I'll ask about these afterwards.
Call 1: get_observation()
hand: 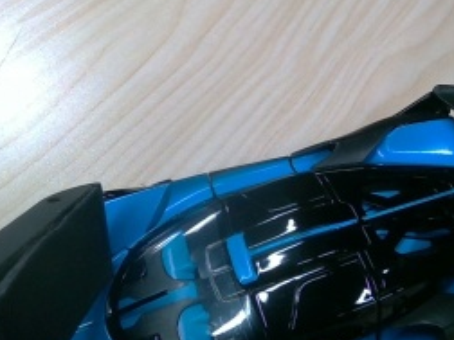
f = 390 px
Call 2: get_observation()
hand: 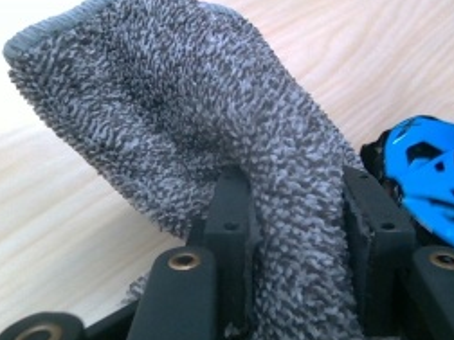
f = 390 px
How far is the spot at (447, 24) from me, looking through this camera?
13.4 inches
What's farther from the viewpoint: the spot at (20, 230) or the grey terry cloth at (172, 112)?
the spot at (20, 230)
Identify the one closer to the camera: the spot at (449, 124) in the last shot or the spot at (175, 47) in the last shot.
the spot at (175, 47) in the last shot
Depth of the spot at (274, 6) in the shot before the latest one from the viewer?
7.8 inches
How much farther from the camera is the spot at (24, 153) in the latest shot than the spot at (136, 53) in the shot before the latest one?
1.4 inches
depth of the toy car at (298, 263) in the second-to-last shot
3.3 inches
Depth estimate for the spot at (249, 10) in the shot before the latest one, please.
7.7 inches
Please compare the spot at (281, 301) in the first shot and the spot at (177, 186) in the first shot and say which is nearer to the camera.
the spot at (281, 301) in the first shot
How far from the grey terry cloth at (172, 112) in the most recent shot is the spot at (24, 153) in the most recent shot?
5.6 inches
